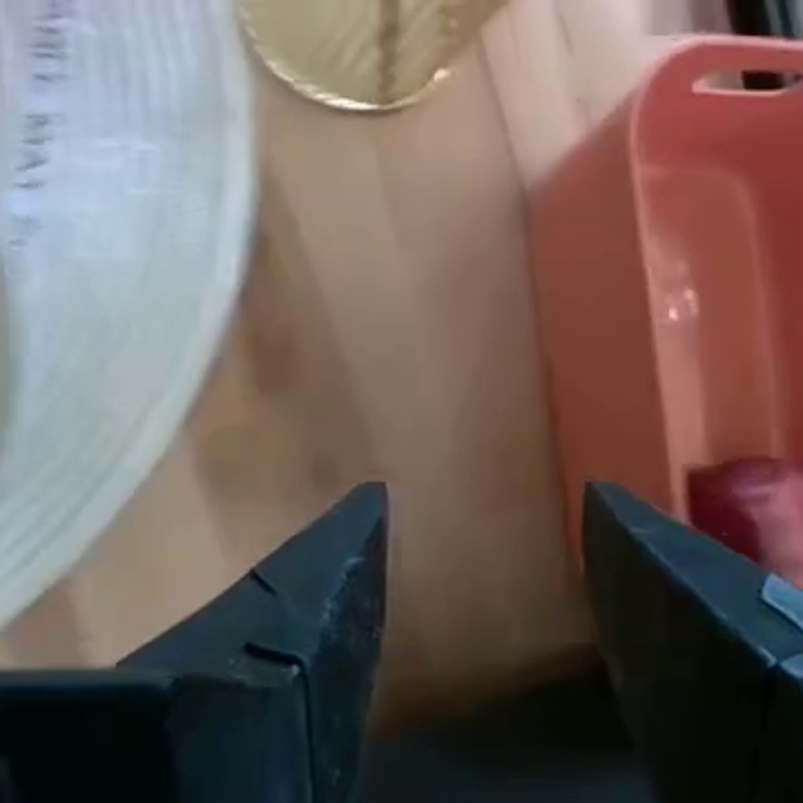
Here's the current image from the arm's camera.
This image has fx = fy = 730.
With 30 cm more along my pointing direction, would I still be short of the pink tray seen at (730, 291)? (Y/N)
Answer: N.
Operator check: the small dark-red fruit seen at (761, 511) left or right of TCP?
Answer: right
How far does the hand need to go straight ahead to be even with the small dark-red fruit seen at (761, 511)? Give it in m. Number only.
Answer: 0.127
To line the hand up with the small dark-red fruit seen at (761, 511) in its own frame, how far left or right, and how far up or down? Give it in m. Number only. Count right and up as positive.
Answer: 0.104, -0.068
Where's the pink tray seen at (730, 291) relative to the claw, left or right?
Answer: right
